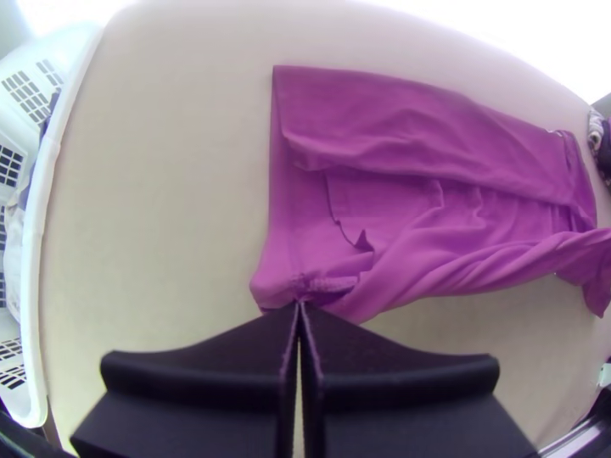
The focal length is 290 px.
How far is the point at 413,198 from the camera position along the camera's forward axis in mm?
280

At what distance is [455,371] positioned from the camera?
38 mm

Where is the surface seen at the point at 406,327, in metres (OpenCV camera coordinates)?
(0.098, 0.095, 0.260)

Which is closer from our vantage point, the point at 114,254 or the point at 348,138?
the point at 114,254

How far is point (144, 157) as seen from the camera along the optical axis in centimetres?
25.2

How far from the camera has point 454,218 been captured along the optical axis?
276 mm

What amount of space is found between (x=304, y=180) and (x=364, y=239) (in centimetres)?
7.7

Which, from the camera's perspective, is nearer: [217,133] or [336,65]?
[217,133]

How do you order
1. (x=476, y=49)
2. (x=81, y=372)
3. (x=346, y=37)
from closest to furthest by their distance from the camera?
(x=81, y=372) < (x=346, y=37) < (x=476, y=49)

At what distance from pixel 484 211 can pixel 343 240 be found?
178 mm

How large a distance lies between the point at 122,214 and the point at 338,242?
20.4cm

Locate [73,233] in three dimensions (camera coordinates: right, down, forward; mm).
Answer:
(-231, 3, 225)

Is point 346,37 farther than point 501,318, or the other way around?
point 346,37

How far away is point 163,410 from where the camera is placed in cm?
3.6

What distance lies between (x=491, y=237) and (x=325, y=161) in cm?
20.0

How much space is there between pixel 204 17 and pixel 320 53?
168mm

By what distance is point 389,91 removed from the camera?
0.299 m

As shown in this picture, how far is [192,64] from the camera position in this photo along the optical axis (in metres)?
0.281

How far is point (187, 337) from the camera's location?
228mm

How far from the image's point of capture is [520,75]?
1.285 ft

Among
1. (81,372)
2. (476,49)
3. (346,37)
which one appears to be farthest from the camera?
(476,49)

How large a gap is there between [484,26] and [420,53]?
280 millimetres

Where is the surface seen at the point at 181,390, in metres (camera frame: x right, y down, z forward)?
(-0.019, 0.025, 0.037)
